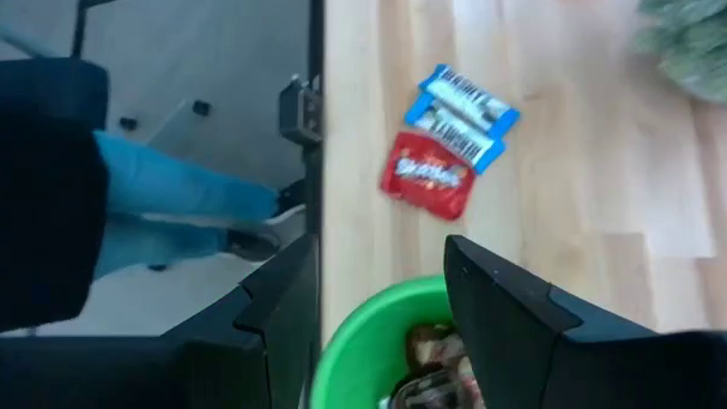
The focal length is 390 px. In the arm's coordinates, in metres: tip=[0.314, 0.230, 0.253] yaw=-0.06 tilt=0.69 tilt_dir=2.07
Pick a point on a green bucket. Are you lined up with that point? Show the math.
Green bucket: at (363, 365)
Where the gripper would land if lowered vertically: (484, 269)
Gap right in the picture ~ -0.075 m
Gap up in the picture ~ -0.066 m
Picture right, in the arm's axes = (cos(yaw), sin(yaw)) = (cos(-0.06), sin(-0.06)) = (0.998, -0.060)
Picture up, in the arm's axes = (-sin(yaw), cos(yaw)) = (0.060, 0.998)
Move = gap right * picture right + gap up * picture up = -0.075 * (0.998, -0.060) + (-0.066) * (0.060, 0.998) = (-0.079, -0.061) m
New position = tip + move = (0.314, 0.230) + (-0.079, -0.061) = (0.235, 0.169) m
Distance to move = sqrt((-0.079)**2 + (-0.061)**2) = 0.100 m
Lined up (within 0.02 m)? 0.100 >= 0.02, so no
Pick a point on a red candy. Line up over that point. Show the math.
Red candy: at (426, 179)
Where the gripper would land if lowered vertically: (484, 269)
Gap right in the picture ~ -0.045 m
Gap up in the picture ~ 0.082 m
Picture right, in the arm's axes = (cos(yaw), sin(yaw)) = (cos(-0.06), sin(-0.06)) = (0.998, -0.060)
Picture up, in the arm's axes = (-sin(yaw), cos(yaw)) = (0.060, 0.998)
Move = gap right * picture right + gap up * picture up = -0.045 * (0.998, -0.060) + 0.082 * (0.060, 0.998) = (-0.040, 0.085) m
New position = tip + move = (0.314, 0.230) + (-0.040, 0.085) = (0.274, 0.315) m
Distance to move = sqrt((-0.040)**2 + 0.085**2) = 0.094 m
Lined up before the move (within 0.02 m)? 0.094 >= 0.02, so no
